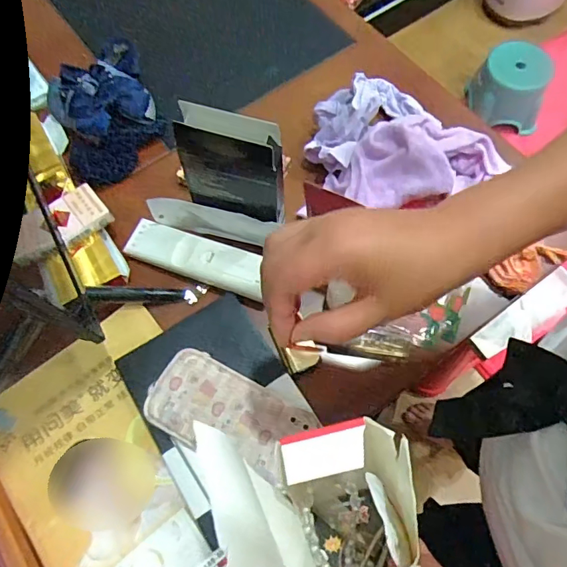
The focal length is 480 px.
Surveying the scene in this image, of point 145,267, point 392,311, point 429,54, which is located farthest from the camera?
point 429,54

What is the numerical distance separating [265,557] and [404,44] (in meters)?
1.75

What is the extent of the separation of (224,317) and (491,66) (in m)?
1.33

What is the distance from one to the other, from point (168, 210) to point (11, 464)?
0.31m

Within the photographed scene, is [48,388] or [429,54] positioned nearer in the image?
[48,388]

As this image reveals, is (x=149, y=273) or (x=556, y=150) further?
(x=149, y=273)

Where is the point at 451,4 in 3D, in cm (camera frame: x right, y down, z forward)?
(60.0, -99.5, 170.0)

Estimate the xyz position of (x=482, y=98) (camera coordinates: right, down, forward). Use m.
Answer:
(0.656, -0.610, 1.573)

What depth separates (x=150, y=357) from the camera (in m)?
0.51

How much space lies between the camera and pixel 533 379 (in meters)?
0.30

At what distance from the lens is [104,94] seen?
1.977ft

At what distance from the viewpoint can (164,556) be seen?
0.44m

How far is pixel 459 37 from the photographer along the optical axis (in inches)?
66.79

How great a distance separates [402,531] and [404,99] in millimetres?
517

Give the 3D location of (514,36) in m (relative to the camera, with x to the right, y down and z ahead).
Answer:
(0.854, -0.915, 1.766)

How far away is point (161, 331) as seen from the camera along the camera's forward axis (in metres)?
0.52

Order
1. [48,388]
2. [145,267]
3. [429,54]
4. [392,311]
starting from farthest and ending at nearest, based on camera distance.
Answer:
[429,54] > [145,267] > [48,388] > [392,311]

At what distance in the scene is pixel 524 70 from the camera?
145.9 cm

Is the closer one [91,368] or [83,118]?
[91,368]

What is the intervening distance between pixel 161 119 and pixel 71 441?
0.40 meters

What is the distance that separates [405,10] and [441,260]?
1790 mm

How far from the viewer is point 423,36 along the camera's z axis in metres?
1.67

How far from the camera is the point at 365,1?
156.2 cm
